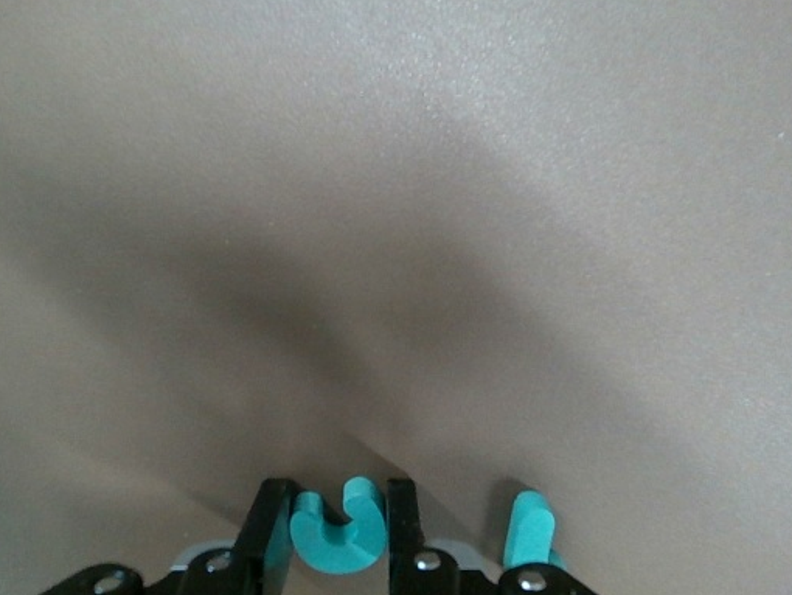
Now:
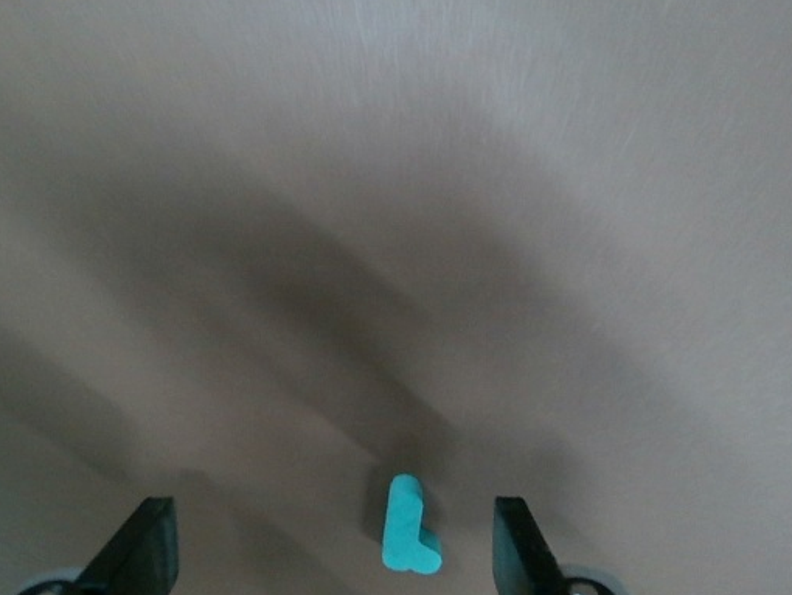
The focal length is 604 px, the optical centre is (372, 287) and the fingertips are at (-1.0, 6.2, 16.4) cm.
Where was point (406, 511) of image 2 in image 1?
[538, 530]
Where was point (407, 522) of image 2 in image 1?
[536, 542]
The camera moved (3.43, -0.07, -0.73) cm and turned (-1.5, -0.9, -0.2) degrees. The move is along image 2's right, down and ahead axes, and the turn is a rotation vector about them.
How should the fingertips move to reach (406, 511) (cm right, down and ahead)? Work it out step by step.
Same point in image 1: (538, 530)
Lens distortion: small
With the camera's turn undone = (538, 530) rotated by (1.5, 0.9, 0.2) degrees = (546, 513)
Shift in x = 546 - 406 = 140 px
Pixels from centre = 546 - 372 = 174 px
Depth = (focal length * move right - pixels from centre * move ahead) / shift = (604 * 3.43 - 174 * (-0.73)) / 140 = (2071.72 - (-127.02)) / 140 = 2198.74 / 140 = 15.7 cm
Right of the camera = (x - centre x) * depth / focal length = (406 - 372) * 15.7 / 604 = 0.9 cm
Down from the camera = (y - centre y) * depth / focal length = (511 - 287) * 15.7 / 604 = 5.8 cm
From the fingertips = (right, down, depth) - fingertips = (0.9, 5.8, 15.7) - (-1.0, 6.2, 16.4) = (1.9, -0.4, -0.7) cm
Between the fingers? yes
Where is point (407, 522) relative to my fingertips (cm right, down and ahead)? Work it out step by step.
Same point in image 1: (536, 542)
Lens distortion: small
With the camera's turn undone = (536, 542) rotated by (1.5, 0.9, 0.2) degrees = (544, 525)
Shift in x = 544 - 407 = 137 px
Pixels from centre = 544 - 372 = 172 px
Depth = (focal length * move right - pixels from centre * move ahead) / shift = (604 * 3.43 - 172 * (-0.73)) / 137 = (2071.72 - (-125.56)) / 137 = 2197.28 / 137 = 16.0 cm
Right of the camera = (x - centre x) * depth / focal length = (407 - 372) * 16.0 / 604 = 0.9 cm
Down from the camera = (y - centre y) * depth / focal length = (522 - 287) * 16.0 / 604 = 6.2 cm
From the fingertips = (right, down, depth) - fingertips = (0.9, 6.2, 16.0) - (-1.0, 6.2, 16.4) = (1.9, 0.0, -0.4) cm
Between the fingers? yes
